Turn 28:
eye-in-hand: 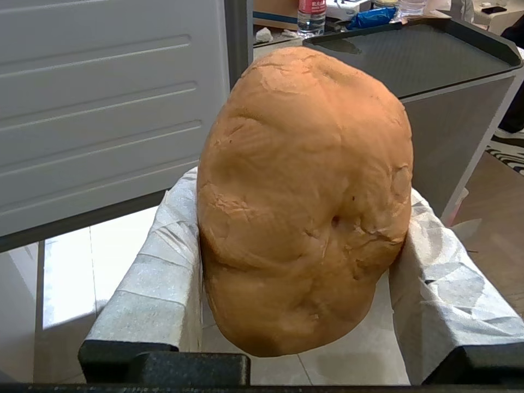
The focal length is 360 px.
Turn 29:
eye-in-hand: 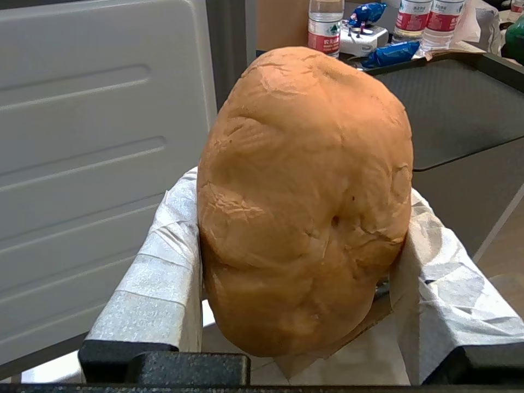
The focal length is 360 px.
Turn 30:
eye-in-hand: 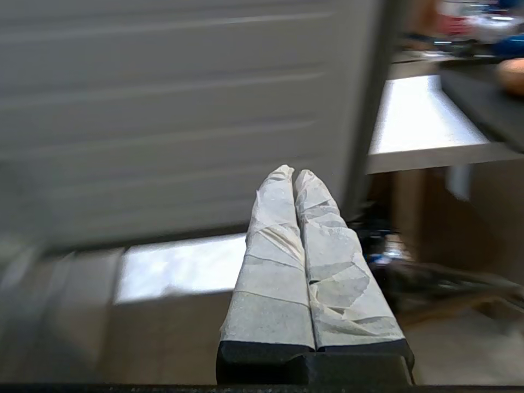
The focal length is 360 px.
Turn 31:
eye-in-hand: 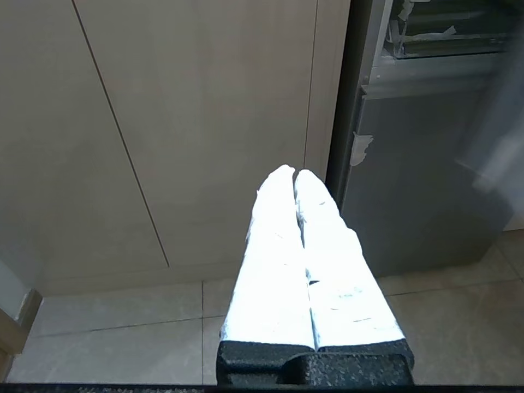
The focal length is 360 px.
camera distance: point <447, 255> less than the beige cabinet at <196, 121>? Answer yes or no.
no
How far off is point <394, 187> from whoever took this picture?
about 101.4 centimeters
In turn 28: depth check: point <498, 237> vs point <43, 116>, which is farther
point <498, 237>
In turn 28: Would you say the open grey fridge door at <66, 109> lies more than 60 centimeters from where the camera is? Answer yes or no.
no
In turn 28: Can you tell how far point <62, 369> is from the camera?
about 103.3 centimeters
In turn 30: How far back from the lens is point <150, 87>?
about 35.5 centimeters
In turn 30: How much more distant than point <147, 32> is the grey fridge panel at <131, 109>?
about 5.3 centimeters
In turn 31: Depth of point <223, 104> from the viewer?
about 86.5 centimeters
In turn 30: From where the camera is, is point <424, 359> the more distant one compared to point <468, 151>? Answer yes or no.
yes
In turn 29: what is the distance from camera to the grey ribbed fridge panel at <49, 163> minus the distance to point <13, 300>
about -6.1 centimeters
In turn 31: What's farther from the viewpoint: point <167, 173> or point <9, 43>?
point <167, 173>
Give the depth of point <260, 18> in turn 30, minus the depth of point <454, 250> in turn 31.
-99.2 centimeters
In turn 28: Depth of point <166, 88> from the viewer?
about 40.4 centimeters
